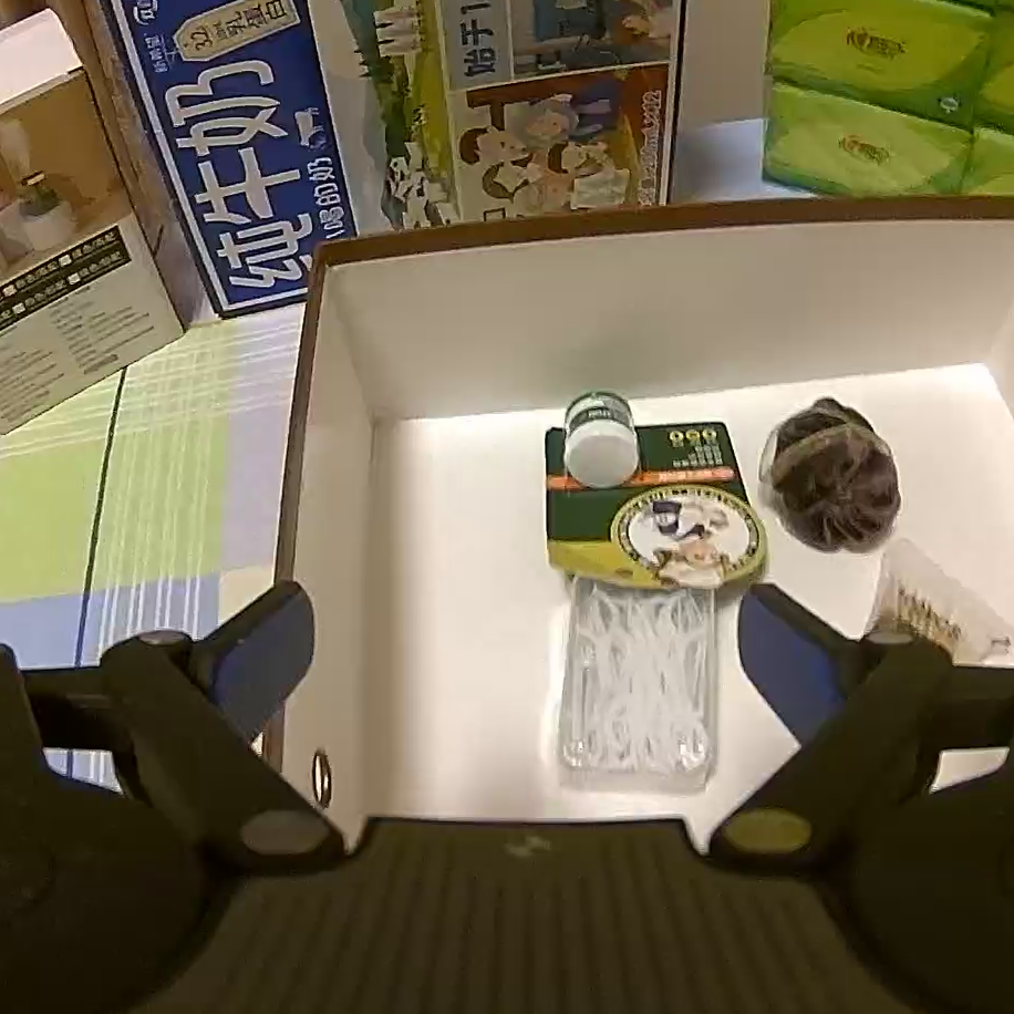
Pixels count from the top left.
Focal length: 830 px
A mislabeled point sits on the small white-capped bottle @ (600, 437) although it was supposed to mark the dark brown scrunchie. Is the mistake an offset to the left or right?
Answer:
Left
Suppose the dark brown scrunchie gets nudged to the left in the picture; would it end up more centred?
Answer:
Yes
